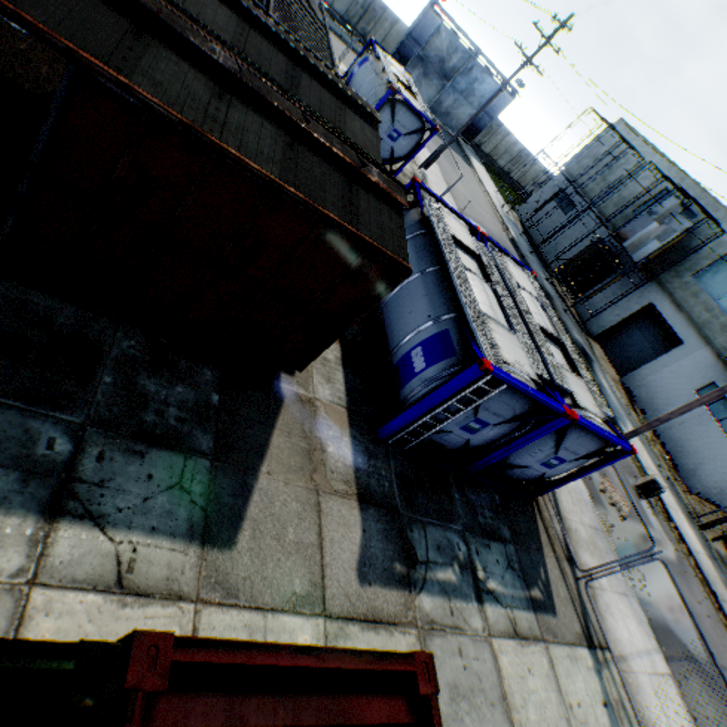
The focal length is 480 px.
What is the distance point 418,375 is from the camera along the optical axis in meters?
10.1

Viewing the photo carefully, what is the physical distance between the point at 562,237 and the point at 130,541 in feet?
125

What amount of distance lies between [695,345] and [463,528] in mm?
23766

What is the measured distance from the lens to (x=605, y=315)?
3209cm

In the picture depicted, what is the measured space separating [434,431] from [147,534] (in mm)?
6087

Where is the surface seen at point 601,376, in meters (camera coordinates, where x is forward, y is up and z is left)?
(27.58, -0.66, -13.33)

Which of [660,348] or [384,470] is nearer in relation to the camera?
[384,470]

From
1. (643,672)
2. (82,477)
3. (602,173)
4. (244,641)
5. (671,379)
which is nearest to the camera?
(244,641)

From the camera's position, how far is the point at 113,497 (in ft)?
19.9

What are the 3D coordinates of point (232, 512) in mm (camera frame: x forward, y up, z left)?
(7124, -2180, 1949)

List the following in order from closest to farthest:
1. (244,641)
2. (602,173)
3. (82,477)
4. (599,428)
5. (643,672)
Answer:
(244,641) < (82,477) < (599,428) < (643,672) < (602,173)

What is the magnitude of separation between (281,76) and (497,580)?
1108 centimetres

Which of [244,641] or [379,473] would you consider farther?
[379,473]

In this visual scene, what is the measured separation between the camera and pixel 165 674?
2.84 meters

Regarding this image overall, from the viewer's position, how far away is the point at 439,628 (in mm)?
8737

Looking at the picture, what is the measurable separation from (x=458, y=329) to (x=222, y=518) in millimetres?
5921

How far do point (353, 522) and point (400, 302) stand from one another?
524cm

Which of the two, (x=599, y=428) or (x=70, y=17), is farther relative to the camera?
(x=599, y=428)

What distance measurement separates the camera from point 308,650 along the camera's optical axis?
3525 millimetres

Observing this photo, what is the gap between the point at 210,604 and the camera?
6.22 metres

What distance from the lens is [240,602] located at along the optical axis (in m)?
6.50

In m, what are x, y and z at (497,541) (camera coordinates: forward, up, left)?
(11.44, -4.07, -3.06)

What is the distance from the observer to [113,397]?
6.76 meters
